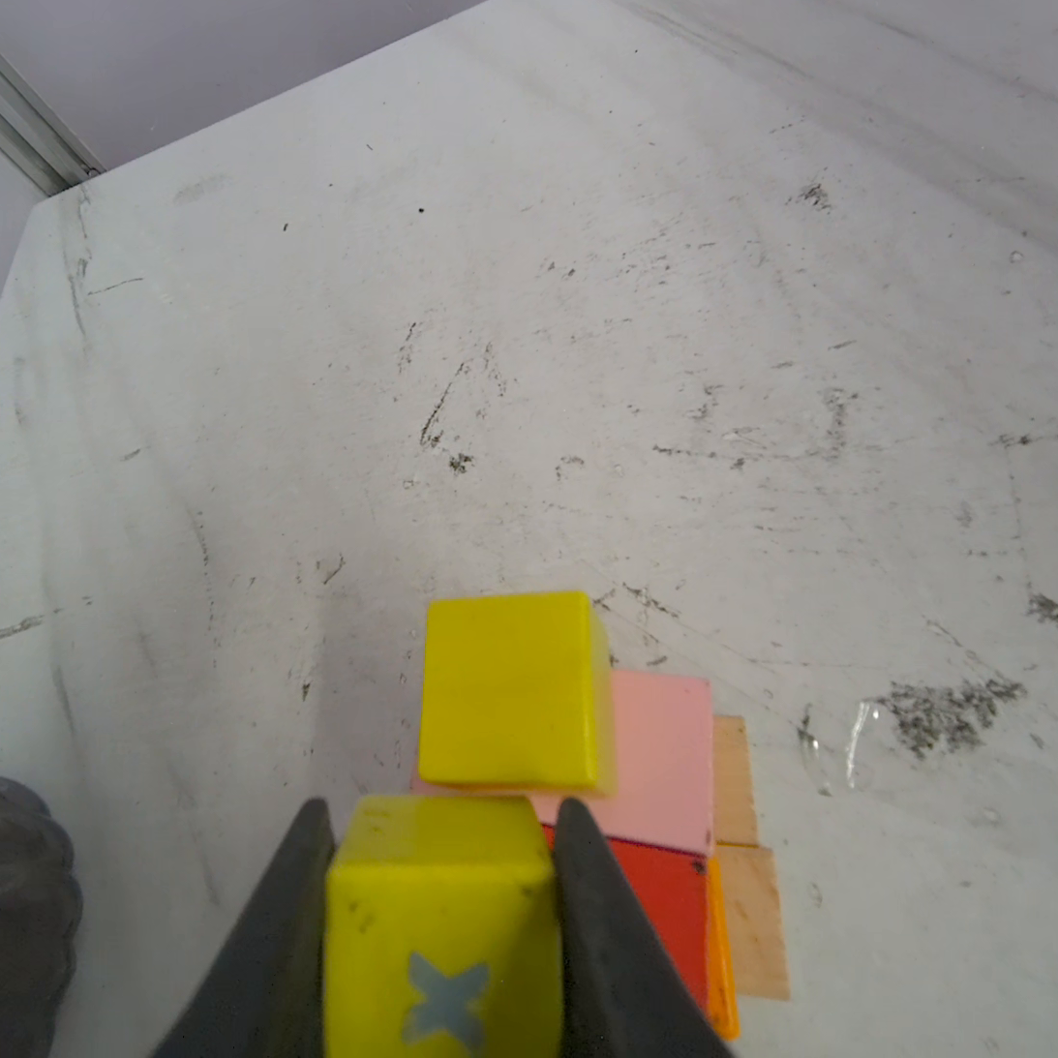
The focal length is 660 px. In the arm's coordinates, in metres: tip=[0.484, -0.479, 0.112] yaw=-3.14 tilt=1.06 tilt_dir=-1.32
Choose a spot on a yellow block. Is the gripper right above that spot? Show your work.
Yellow block: pixel (440, 911)
Going straight down, the gripper lands at: (441, 847)
Error right in the image ≈ 0.008 m
Error up in the image ≈ -0.007 m
Image right, in the arm's axes = (cos(yaw), sin(yaw)) = (cos(-3.14), sin(-3.14)) = (-1.000, -0.002)
Image up, in the arm's axes = (-sin(yaw), cos(yaw)) = (0.002, -1.000)
Move = error right · image right + error up · image up = 0.008 · (-1.000, -0.002) + (-0.007) · (0.002, -1.000) = (-0.008, 0.007) m
Target = tip + move = (0.484, -0.479) + (-0.008, 0.007) = (0.476, -0.472) m
Length of the move = √((-0.008)² + 0.007²) = 0.011 m
Lined up (within 0.02 m)? 0.011 < 0.02, so yes
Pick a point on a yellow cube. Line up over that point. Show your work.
Yellow cube: pixel (510, 691)
Going straight down, the gripper lands at: (441, 847)
Error right in the image ≈ 0.009 m
Error up in the image ≈ 0.021 m
Image right, in the arm's axes = (cos(yaw), sin(yaw)) = (cos(-3.14), sin(-3.14)) = (-1.000, -0.002)
Image up, in the arm's axes = (-sin(yaw), cos(yaw)) = (0.002, -1.000)
Move = error right · image right + error up · image up = 0.009 · (-1.000, -0.002) + 0.021 · (0.002, -1.000) = (-0.009, -0.021) m
Target = tip + move = (0.484, -0.479) + (-0.009, -0.021) = (0.475, -0.500) m
Length of the move = √((-0.009)² + (-0.021)²) = 0.023 m
Lined up to begin with (within 0.02 m)? 0.023 ≥ 0.02, so no
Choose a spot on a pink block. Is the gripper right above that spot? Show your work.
Pink block: pixel (665, 761)
Going straight down, the gripper lands at: (441, 847)
Error right in the image ≈ 0.029 m
Error up in the image ≈ 0.014 m
Image right, in the arm's axes = (cos(yaw), sin(yaw)) = (cos(-3.14), sin(-3.14)) = (-1.000, -0.002)
Image up, in the arm's axes = (-sin(yaw), cos(yaw)) = (0.002, -1.000)
Move = error right · image right + error up · image up = 0.029 · (-1.000, -0.002) + 0.014 · (0.002, -1.000) = (-0.029, -0.014) m
Target = tip + move = (0.484, -0.479) + (-0.029, -0.014) = (0.455, -0.493) m
Length of the move = √((-0.029)² + (-0.014)²) = 0.032 m
Lined up (within 0.02 m)? 0.032 ≥ 0.02, so no
